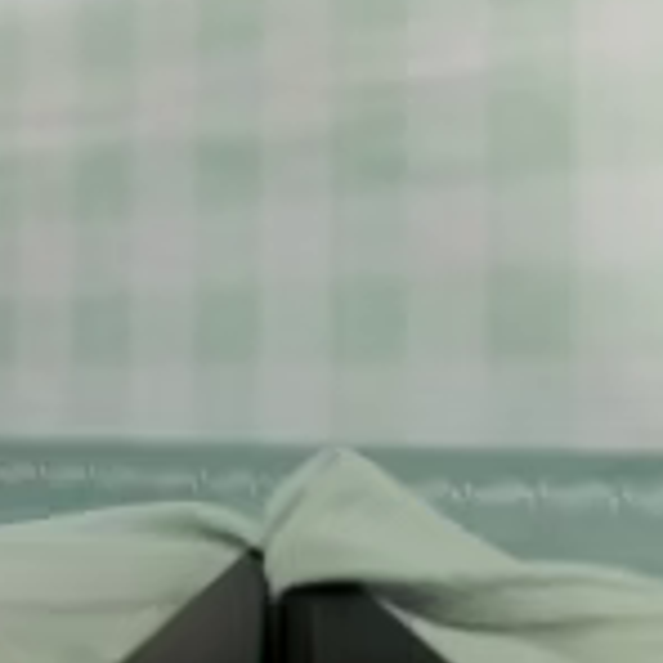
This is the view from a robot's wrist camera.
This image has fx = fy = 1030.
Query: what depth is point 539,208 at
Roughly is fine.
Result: 0.47 metres
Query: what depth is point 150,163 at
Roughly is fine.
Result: 0.56 metres
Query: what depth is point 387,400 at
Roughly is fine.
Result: 0.49 metres
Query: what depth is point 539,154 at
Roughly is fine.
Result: 0.48 metres
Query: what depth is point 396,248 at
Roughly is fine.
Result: 0.50 metres
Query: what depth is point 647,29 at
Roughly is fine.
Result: 0.47 metres
